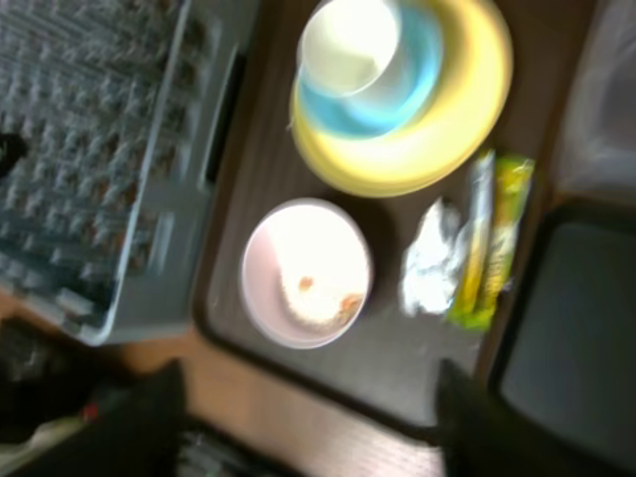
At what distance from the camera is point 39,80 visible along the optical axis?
0.563 metres

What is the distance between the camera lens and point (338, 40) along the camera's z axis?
314 mm

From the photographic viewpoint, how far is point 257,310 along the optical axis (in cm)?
39.2

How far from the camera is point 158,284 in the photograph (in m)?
0.421

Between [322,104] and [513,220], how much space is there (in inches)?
7.14

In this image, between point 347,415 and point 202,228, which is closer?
point 347,415

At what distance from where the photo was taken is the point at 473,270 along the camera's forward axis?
314 mm

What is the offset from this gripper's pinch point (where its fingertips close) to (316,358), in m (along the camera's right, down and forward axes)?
(0.001, 0.076, 0.303)

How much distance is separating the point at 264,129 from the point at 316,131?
0.065 meters

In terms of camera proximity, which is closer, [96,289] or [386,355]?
[386,355]

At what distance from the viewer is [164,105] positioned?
375mm

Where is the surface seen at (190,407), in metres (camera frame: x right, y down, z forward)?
(-0.140, 0.184, 0.463)

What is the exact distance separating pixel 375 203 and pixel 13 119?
0.542 meters

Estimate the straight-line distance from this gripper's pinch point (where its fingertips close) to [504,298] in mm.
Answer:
274

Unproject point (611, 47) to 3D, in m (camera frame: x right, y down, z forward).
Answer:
(0.210, -0.137, 0.311)

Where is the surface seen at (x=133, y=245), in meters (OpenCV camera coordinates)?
(-0.169, 0.007, 0.387)

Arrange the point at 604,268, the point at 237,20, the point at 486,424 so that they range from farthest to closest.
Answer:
the point at 237,20
the point at 604,268
the point at 486,424

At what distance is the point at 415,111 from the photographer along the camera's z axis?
0.326 m

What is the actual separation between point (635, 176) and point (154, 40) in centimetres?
49.8

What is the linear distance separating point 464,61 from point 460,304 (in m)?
0.195

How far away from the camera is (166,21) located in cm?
49.9

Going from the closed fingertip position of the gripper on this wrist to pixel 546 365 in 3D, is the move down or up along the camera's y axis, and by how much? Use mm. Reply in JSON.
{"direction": "down", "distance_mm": 58}

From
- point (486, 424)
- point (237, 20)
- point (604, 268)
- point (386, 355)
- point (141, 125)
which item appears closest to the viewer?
point (486, 424)

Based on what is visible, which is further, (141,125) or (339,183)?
(141,125)

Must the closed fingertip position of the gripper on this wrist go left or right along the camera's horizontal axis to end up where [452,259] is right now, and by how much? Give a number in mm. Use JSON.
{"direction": "right", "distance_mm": 105}

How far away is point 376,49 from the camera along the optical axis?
300 millimetres

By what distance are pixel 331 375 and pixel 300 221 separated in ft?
0.466
